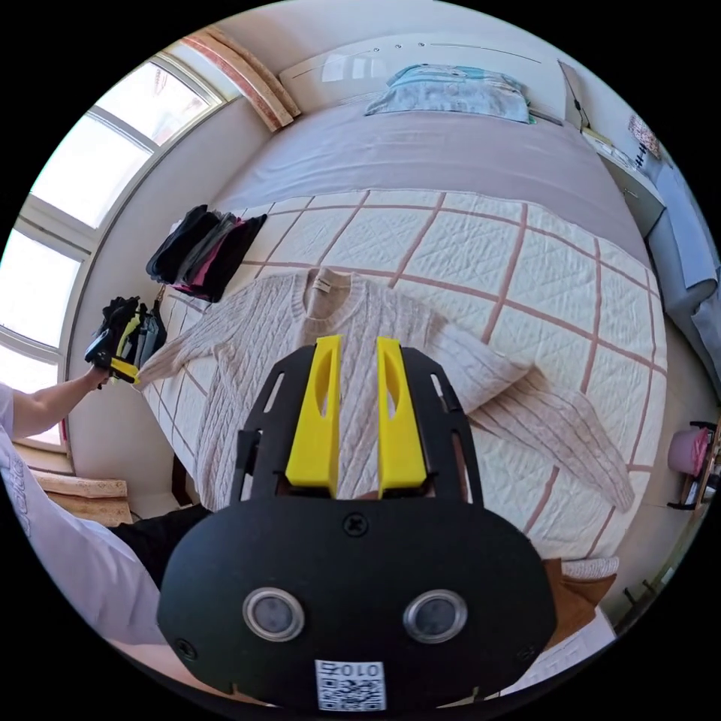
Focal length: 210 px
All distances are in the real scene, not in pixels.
Q1. I'd like to know the distance between point (x=290, y=203) and point (x=179, y=335).
A1. 543mm

Q2. distance from camera to point (x=338, y=252)?
A2. 373mm

Q3. If I'm looking through this camera, how far away is point (x=290, y=203)?
A3. 471mm

